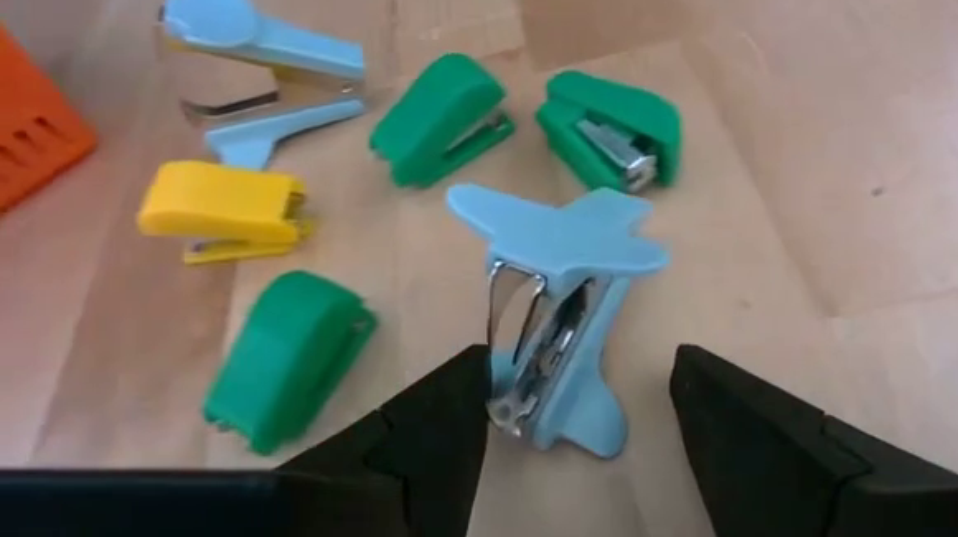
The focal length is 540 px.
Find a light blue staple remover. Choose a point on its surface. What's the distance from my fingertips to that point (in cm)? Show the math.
Where the fingertips would meet: pixel (582, 369), depth ≈ 11.0 cm
Light blue staple remover: pixel (566, 251), depth ≈ 10.1 cm
Ahead = object depth - fingertip depth = 10.1 - 11.0 = -0.9 cm
Right of the fingertips ≈ -0.4 cm
Down from the fingertips ≈ -2.4 cm
Straight-line distance = √(ahead² + right² + down²) = √((-0.9)² + (-0.4)² + (-2.4)²) = 2.6 cm
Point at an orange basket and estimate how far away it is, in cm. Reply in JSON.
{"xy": [45, 135], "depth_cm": 17.3}
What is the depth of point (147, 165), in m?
0.180
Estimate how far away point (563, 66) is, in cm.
16.7
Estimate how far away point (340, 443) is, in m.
0.064
